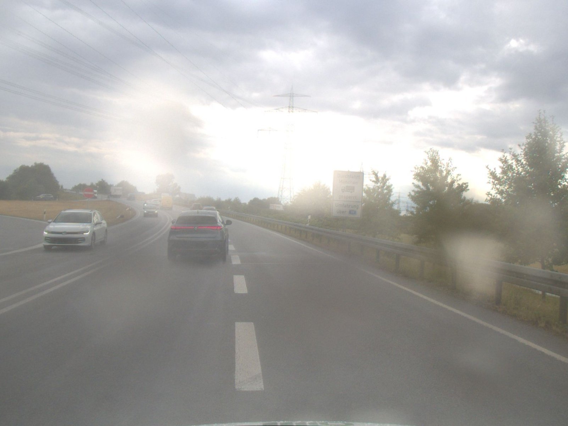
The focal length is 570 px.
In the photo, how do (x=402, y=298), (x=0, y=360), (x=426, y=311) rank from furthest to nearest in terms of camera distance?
1. (x=402, y=298)
2. (x=426, y=311)
3. (x=0, y=360)

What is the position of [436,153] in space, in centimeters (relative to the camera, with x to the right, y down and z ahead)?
(756, -280, 2848)

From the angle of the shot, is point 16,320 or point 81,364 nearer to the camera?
point 81,364

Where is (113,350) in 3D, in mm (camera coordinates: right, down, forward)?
(-1856, 1429, 6235)

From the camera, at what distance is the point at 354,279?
13.3 metres

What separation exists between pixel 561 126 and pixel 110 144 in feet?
107

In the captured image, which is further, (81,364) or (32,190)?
(32,190)

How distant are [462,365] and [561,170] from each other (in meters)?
14.4

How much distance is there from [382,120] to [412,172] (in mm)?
2923

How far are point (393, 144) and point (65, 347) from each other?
2449cm

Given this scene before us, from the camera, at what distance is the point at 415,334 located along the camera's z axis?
736 centimetres

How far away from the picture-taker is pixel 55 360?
5898mm

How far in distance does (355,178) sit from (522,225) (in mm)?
12652

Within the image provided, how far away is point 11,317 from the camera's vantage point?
8.20 m

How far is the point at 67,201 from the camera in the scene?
4107 centimetres

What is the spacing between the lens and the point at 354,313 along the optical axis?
8.91 m

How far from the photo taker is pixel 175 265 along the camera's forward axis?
15967 mm

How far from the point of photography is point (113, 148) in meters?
41.8

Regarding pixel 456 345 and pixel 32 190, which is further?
pixel 32 190

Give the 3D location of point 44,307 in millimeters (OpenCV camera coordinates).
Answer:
(-3822, 1438, 9101)

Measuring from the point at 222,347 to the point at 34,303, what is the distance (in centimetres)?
457

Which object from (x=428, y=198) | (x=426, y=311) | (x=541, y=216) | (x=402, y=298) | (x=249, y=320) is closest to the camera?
(x=249, y=320)

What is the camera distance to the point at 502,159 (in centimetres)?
1892
